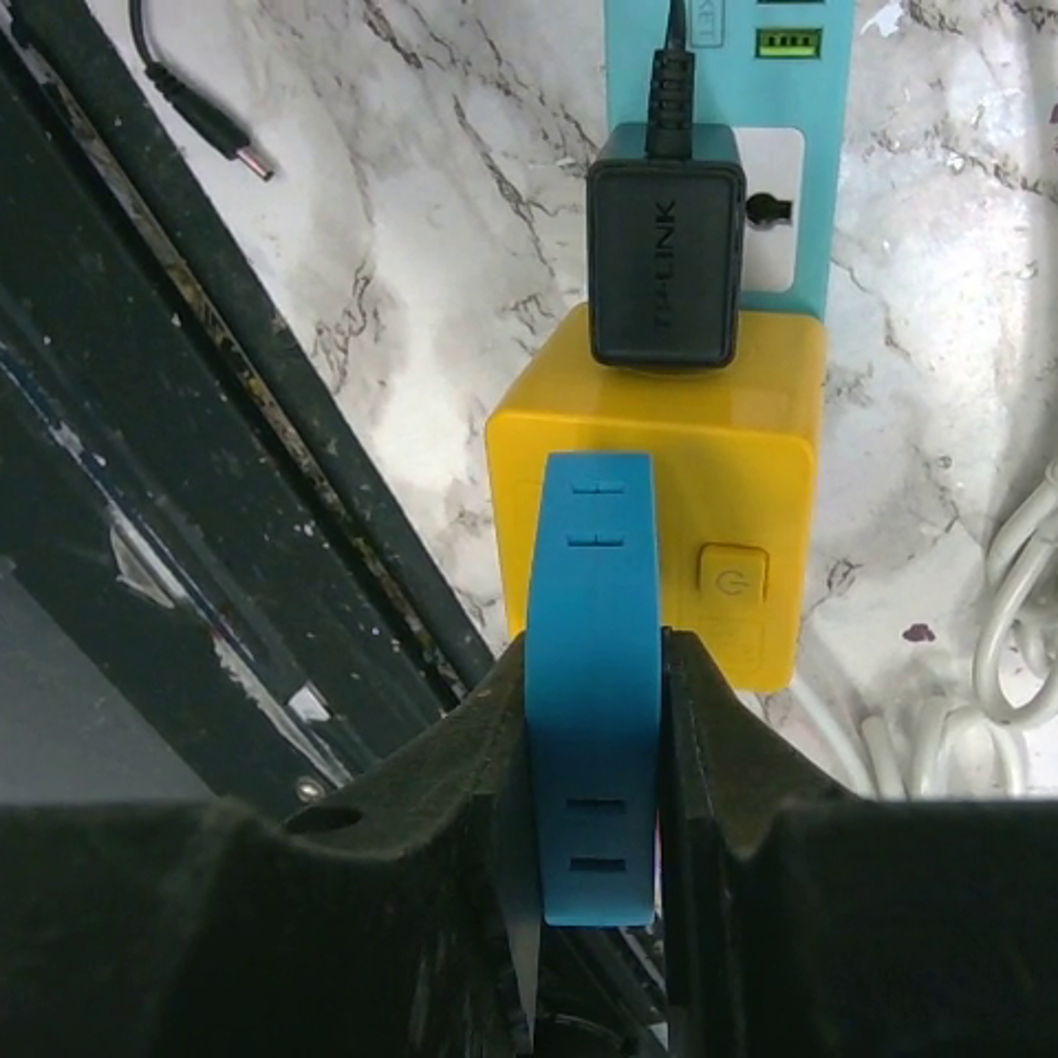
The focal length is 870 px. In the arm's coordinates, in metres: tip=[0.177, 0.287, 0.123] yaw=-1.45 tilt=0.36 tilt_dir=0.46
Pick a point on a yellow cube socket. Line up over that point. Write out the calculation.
Yellow cube socket: pixel (726, 435)
Going straight down, the gripper lands at: (618, 648)
Gap right in the image: about 0.017 m
Gap up in the image: about 0.033 m
Image right, in the arm's axes = (cos(yaw), sin(yaw)) = (cos(-1.45), sin(-1.45)) = (0.121, -0.993)
Image up, in the arm's axes = (-sin(yaw), cos(yaw)) = (0.993, 0.121)
Move = gap right * image right + gap up * image up = 0.017 * (0.121, -0.993) + 0.033 * (0.993, 0.121) = (0.035, -0.013) m
Goal = tip + move = (0.177, 0.287) + (0.035, -0.013) = (0.212, 0.274) m
Distance to move = sqrt(0.035^2 + (-0.013)^2) = 0.037 m
Lined up to begin with (within 0.02 m)? 0.037 >= 0.02, so no
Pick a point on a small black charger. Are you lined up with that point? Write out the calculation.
Small black charger: pixel (668, 175)
Going straight down, the gripper lands at: (618, 648)
Gap right in the image: about 0.007 m
Gap up in the image: about 0.072 m
Image right, in the arm's axes = (cos(yaw), sin(yaw)) = (cos(-1.45), sin(-1.45)) = (0.121, -0.993)
Image up, in the arm's axes = (-sin(yaw), cos(yaw)) = (0.993, 0.121)
Move = gap right * image right + gap up * image up = 0.007 * (0.121, -0.993) + 0.072 * (0.993, 0.121) = (0.072, 0.002) m
Goal = tip + move = (0.177, 0.287) + (0.072, 0.002) = (0.249, 0.289) m
Distance to move = sqrt(0.072^2 + 0.002^2) = 0.072 m
Lined up (within 0.02 m)? 0.072 >= 0.02, so no
